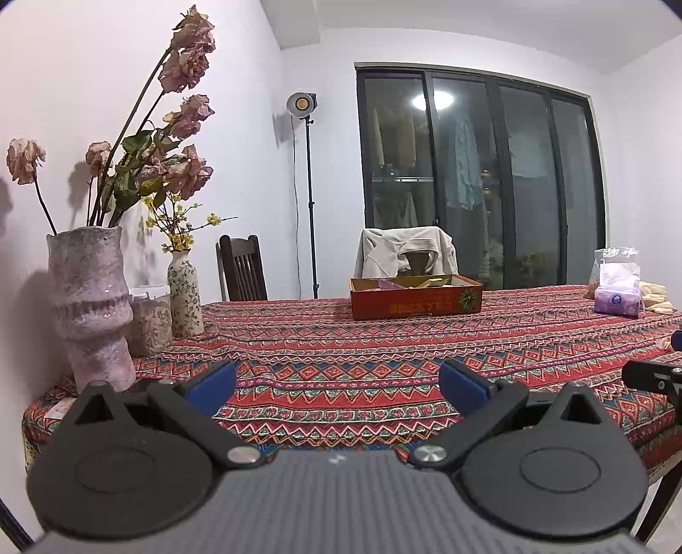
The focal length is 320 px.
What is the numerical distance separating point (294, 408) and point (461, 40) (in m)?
2.976

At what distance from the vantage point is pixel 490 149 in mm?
2233

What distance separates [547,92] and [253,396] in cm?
326.9

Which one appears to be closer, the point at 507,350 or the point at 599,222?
the point at 507,350

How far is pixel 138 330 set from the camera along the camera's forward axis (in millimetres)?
511

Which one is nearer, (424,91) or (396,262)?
(396,262)

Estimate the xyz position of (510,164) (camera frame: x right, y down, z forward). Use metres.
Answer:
(1.415, -0.986, 2.218)

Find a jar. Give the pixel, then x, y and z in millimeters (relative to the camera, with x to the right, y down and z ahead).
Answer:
(149, 320), at (-357, 67, 523)

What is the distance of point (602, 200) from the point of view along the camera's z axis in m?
2.184

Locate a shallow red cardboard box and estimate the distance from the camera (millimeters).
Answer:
[416,301], 740 millimeters

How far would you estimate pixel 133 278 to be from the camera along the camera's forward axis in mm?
613

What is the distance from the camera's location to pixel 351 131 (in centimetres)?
216.0

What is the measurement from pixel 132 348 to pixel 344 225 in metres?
1.849

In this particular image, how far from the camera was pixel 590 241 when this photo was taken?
229.5cm

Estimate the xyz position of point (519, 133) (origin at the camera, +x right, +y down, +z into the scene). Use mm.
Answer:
(1546, -1294, 2182)

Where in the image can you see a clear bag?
[609, 255]

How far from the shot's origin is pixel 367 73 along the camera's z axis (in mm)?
2179

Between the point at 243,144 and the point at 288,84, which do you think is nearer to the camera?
the point at 243,144

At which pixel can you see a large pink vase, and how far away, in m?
[92, 307], 0.327 m

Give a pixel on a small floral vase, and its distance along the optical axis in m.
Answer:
(186, 298), 0.641 m

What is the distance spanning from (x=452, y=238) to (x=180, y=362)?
226.2 centimetres

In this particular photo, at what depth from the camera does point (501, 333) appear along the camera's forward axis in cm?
56.8
